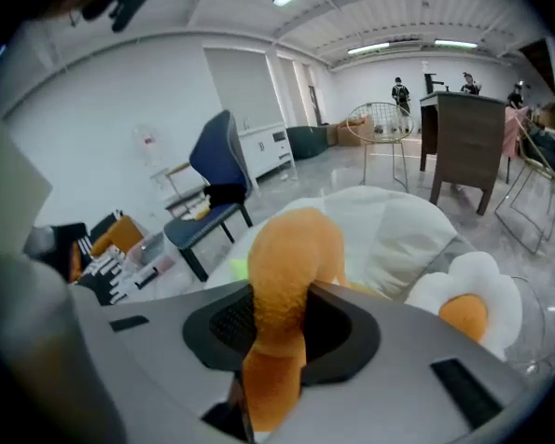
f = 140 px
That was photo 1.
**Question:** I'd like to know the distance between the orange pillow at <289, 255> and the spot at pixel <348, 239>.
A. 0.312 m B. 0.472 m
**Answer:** B. 0.472 m

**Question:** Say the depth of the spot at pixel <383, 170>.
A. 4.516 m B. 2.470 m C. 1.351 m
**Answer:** C. 1.351 m

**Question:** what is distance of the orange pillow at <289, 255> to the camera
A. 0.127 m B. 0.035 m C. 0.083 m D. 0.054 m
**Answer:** C. 0.083 m

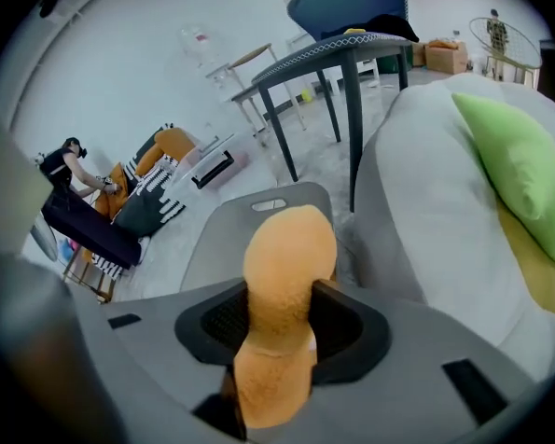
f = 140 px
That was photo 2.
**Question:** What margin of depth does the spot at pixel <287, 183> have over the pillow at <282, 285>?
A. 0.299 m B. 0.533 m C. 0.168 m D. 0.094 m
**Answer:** B. 0.533 m

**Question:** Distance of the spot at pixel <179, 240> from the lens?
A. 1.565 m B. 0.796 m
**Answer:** B. 0.796 m

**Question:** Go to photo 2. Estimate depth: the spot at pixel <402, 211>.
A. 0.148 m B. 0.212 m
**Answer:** A. 0.148 m

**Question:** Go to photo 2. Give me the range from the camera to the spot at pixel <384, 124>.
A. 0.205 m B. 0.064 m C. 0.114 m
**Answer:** A. 0.205 m

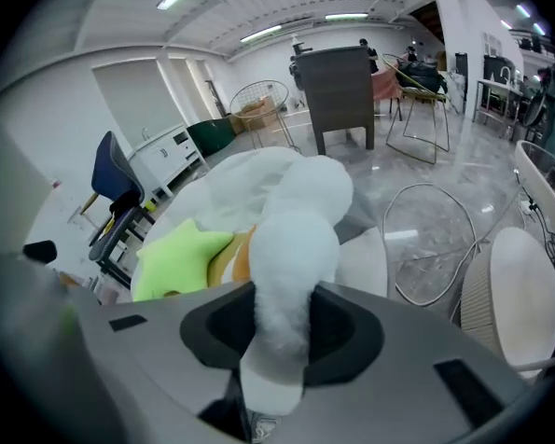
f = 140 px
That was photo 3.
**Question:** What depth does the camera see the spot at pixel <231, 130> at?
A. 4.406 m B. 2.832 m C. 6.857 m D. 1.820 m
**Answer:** B. 2.832 m

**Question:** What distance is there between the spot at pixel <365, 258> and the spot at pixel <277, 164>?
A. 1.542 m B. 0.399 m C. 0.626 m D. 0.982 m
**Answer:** B. 0.399 m

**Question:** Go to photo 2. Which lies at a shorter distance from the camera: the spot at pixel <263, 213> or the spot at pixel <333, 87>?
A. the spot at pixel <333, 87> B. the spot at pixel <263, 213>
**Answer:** B. the spot at pixel <263, 213>

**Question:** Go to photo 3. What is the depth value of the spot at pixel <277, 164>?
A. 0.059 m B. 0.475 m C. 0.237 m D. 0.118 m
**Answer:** B. 0.475 m

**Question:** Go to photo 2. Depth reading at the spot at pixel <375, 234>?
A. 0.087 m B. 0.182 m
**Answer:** B. 0.182 m

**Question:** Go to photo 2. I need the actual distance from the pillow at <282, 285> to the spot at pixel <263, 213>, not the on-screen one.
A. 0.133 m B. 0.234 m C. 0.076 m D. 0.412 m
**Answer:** B. 0.234 m

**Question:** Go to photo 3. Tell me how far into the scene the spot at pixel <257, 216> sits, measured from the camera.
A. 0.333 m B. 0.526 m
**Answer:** B. 0.526 m

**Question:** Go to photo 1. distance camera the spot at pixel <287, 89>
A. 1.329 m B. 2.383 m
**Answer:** B. 2.383 m

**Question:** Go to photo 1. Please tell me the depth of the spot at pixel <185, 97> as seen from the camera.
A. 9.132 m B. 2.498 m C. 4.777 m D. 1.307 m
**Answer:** D. 1.307 m

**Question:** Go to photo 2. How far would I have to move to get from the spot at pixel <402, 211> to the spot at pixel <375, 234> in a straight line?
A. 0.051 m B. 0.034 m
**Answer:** A. 0.051 m

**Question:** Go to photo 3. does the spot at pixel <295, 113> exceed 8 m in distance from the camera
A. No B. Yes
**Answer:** A. No

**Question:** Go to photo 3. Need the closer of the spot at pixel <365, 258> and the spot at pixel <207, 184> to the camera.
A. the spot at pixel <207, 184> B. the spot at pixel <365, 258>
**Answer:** B. the spot at pixel <365, 258>

